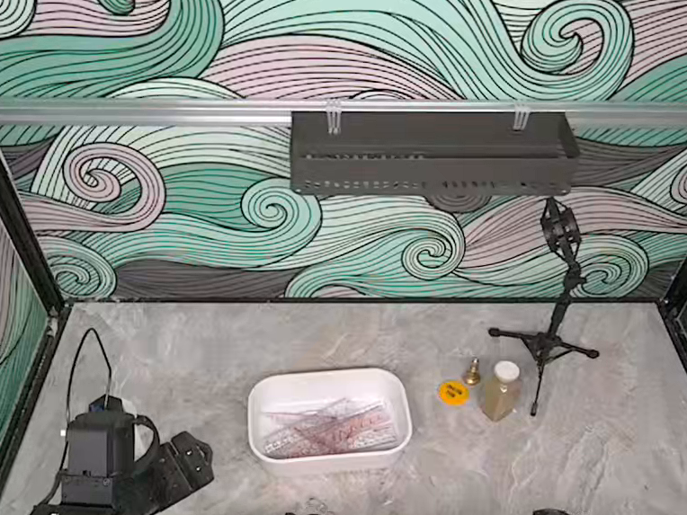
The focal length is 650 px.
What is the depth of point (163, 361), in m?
1.164
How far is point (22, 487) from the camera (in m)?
0.988
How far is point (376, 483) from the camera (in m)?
0.995
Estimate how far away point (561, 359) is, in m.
1.133
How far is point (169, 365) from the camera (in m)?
1.157
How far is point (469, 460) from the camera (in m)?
1.021
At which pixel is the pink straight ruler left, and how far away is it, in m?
(371, 429), 1.044 m
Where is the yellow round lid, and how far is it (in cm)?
(450, 392), 110.0 cm
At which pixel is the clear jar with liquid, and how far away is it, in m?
(502, 389), 1.005 m
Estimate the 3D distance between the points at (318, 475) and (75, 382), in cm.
47.9
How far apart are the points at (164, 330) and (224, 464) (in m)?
0.318
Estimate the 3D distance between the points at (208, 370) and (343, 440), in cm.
28.1
